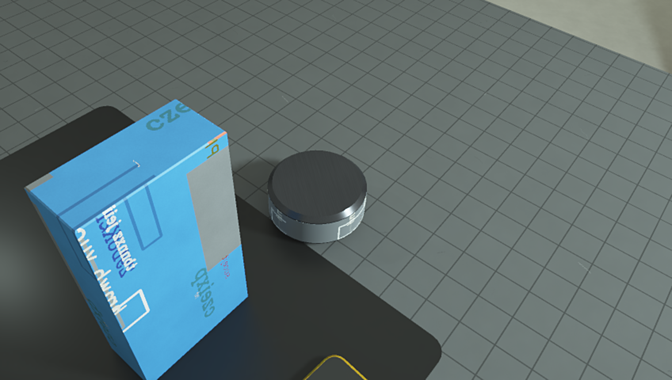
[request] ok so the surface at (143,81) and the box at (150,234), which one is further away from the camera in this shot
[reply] surface at (143,81)
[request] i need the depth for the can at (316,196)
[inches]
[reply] 18.0
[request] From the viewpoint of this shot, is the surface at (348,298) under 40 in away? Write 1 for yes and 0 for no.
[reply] 1
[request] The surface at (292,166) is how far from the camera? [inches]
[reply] 18.8
